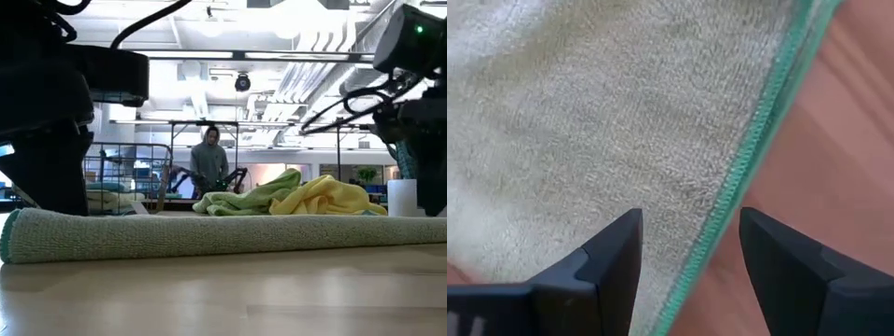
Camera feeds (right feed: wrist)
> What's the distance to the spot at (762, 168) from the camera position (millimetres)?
The spot at (762, 168) sits about 123 millimetres away.
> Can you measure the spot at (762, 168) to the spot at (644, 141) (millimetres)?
About 51 millimetres, straight-line.
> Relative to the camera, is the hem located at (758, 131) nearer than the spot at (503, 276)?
yes
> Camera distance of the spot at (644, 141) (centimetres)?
I'd estimate 13.2 centimetres.
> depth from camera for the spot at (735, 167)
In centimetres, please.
Approximately 12.5 centimetres.
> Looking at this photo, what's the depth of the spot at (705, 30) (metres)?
Approximately 0.121 metres.
